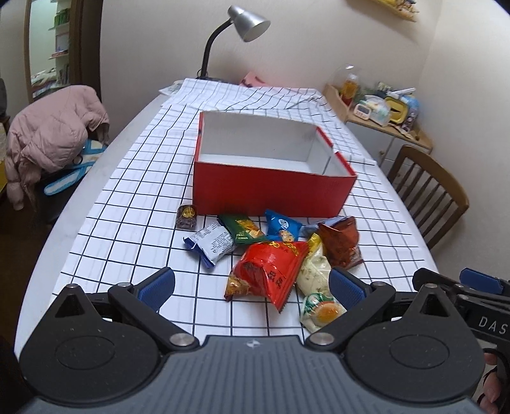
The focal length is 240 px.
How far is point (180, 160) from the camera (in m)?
0.509
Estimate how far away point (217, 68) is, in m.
1.050
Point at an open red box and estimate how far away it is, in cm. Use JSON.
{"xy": [271, 188], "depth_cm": 37.7}
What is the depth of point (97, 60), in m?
1.903
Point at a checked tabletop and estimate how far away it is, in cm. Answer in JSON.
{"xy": [127, 223], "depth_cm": 35.8}
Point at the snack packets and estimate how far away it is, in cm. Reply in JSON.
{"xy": [280, 255], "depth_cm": 28.3}
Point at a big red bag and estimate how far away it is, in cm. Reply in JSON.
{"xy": [268, 271], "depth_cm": 26.4}
